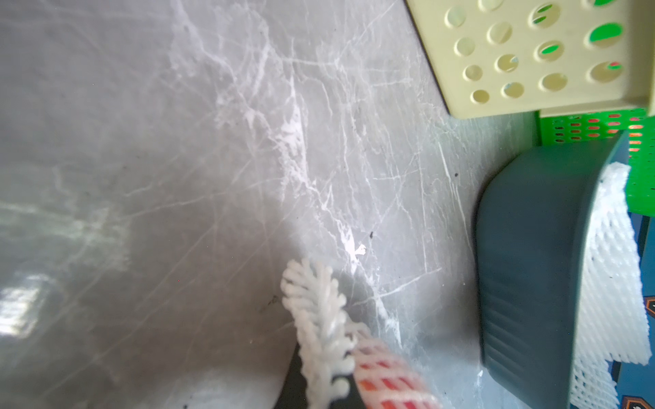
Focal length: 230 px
Operator: Quick one: pixel (538, 314) or pixel (483, 272), which is farther out from the camera?
Robot: pixel (483, 272)
Operator: From the camera's point of view, is pixel (92, 126) more than 30 millimetres away? (yes/no)
Robot: yes
Operator: Judge whether pixel (186, 200) lies more than 100 millimetres away from the camera. (yes/no)
Robot: no
Operator: please estimate depth for pixel (157, 227)
I need it in millimetres.
Robot: 74
Operator: Tell me the distance from the viewpoint to pixel (257, 16). I need it in millimetres.
Robot: 84
Operator: How long would a straight line from pixel (538, 314) to pixel (483, 272) be, in millimetres?
Robot: 41
